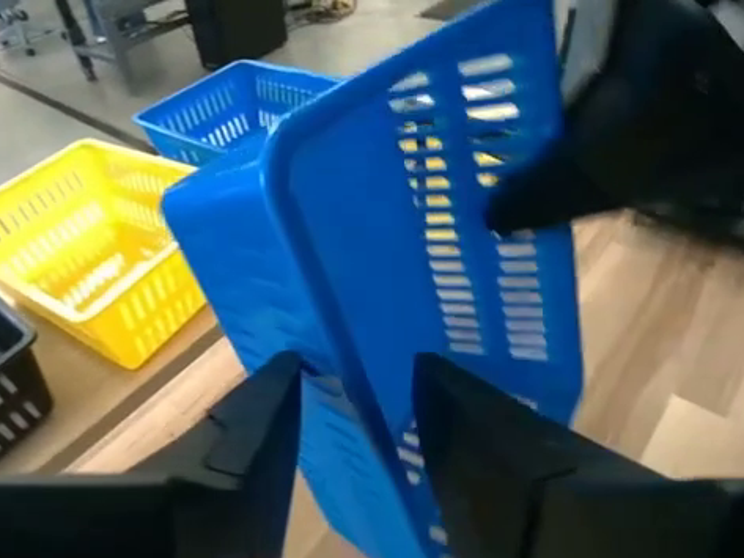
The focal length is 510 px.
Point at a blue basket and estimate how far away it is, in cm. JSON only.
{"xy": [219, 112], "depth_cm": 39.4}
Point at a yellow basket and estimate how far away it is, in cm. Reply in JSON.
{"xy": [66, 236], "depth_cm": 35.0}
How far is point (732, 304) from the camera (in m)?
0.432
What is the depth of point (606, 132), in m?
0.138
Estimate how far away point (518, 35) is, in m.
0.134
